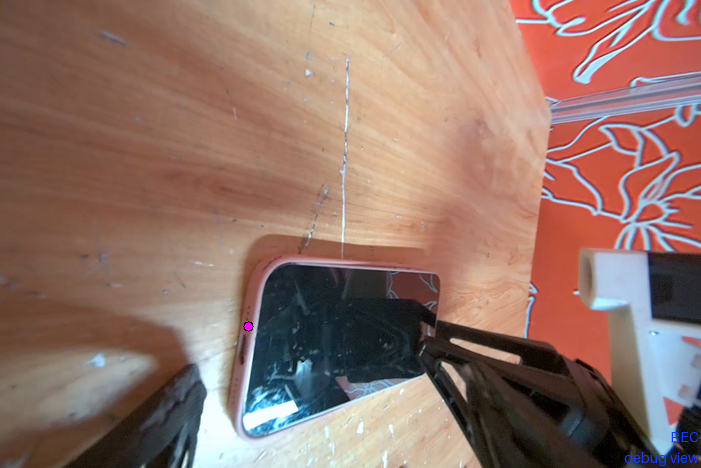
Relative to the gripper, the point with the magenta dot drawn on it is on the left.
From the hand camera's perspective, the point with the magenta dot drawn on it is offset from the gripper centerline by 0.004 meters up.
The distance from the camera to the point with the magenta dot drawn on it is 0.110 meters.
